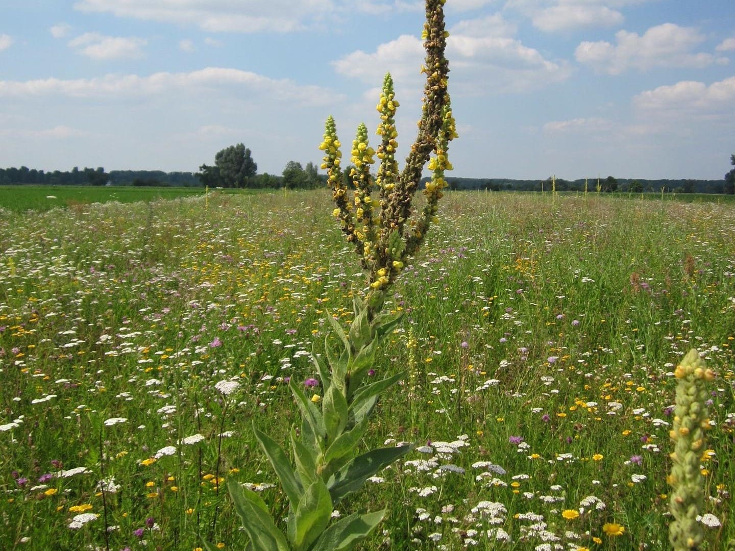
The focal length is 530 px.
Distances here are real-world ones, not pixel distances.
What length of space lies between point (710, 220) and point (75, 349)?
13449 millimetres

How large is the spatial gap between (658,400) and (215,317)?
13.3 ft

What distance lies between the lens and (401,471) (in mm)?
2957

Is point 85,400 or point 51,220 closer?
point 85,400

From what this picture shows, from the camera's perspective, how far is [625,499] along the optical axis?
2771 millimetres

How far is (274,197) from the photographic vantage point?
741 inches

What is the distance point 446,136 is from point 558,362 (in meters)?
3.17

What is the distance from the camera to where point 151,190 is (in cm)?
5606

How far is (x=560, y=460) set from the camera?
10.2ft

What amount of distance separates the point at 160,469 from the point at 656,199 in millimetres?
20805

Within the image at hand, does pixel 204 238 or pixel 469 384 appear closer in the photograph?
pixel 469 384

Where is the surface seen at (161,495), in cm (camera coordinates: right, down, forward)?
(-93, 99, 238)

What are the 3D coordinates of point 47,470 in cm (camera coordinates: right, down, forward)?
(-182, 111, 302)

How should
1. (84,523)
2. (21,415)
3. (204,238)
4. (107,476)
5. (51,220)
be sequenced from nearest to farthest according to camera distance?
(84,523) → (107,476) → (21,415) → (204,238) → (51,220)

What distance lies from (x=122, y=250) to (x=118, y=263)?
0.91 m

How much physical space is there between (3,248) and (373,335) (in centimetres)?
1025

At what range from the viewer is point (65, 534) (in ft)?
8.14

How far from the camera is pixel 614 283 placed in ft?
21.0

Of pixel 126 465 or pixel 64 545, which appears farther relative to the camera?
pixel 126 465

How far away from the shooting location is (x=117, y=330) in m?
5.64

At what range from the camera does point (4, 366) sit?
4.23 meters

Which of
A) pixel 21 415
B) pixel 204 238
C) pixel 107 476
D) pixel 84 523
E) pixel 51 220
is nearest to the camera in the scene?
pixel 84 523

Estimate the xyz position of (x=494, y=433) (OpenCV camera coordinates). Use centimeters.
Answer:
(80, 100, 334)
